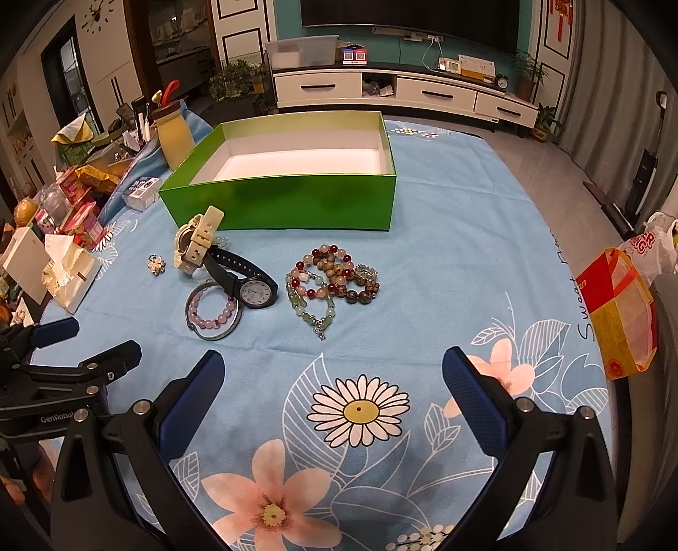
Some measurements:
[request] Range to the spot at pixel column 357, row 133?
[reply] Approximately 38 cm.
[request] I'm checking: the small flower brooch seen at column 156, row 265 further than 60 cm from the camera?
[reply] no
[request] What is the range offset of the open green box seen at column 280, row 203 behind the black watch seen at column 245, row 279?
[reply] Looks like 5 cm.
[request] How much greater is the camera distance to the spot at pixel column 251, row 230 than to the spot at pixel column 277, row 361?
[reply] 10 cm.
[request] Estimate the camera's range to the spot at pixel column 136, row 179.
[reply] I'd say 37 cm.
[request] Who's closer to the camera, the cream watch seen at column 195, row 241 or the spot at pixel column 468, row 375?
[reply] The spot at pixel column 468, row 375 is closest.
[request] Which is nearer to the camera, would you say: the spot at pixel column 409, row 308 or the spot at pixel column 502, row 206?
[reply] Pretty sure it's the spot at pixel column 409, row 308.
